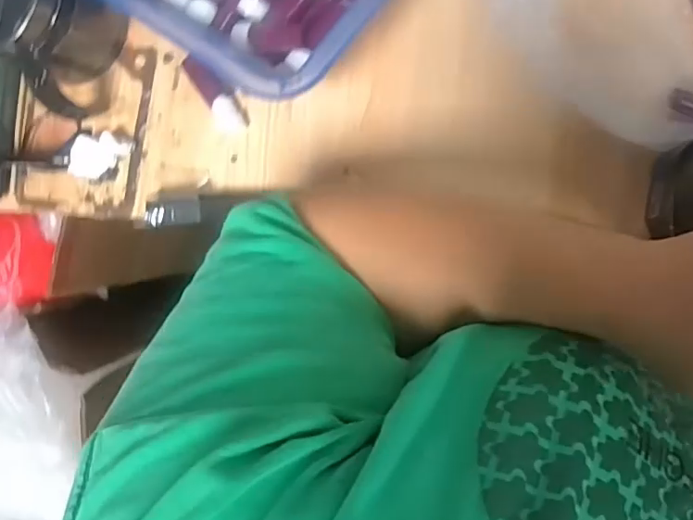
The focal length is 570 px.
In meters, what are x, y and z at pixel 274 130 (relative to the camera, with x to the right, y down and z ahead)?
(-0.055, -0.102, 0.435)

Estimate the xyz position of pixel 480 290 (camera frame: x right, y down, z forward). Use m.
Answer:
(0.060, 0.012, 0.249)

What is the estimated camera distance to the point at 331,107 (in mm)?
430

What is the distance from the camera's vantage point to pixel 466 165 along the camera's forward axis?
1.396ft

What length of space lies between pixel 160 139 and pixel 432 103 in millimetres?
218

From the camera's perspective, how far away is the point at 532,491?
171mm

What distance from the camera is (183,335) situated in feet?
0.737

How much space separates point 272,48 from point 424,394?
0.290 m

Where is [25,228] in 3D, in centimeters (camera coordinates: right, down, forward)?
(-30.6, -4.1, 48.8)

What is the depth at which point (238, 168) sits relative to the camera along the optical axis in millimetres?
440

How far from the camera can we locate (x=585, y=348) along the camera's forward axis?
225mm

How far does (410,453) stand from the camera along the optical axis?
176 millimetres

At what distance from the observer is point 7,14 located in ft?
1.046

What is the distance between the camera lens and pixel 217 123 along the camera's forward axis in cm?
43.9
